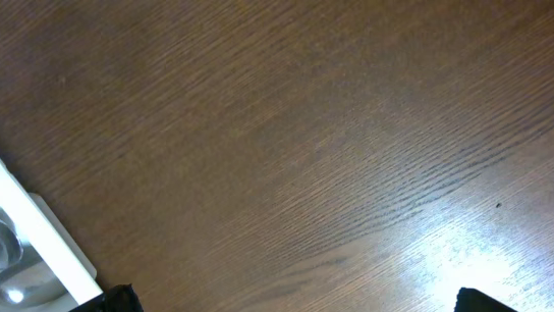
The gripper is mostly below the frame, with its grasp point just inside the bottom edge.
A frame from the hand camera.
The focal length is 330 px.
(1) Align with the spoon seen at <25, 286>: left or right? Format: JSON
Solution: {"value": "left"}
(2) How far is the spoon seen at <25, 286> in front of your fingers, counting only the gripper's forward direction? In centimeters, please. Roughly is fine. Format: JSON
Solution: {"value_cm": 12}
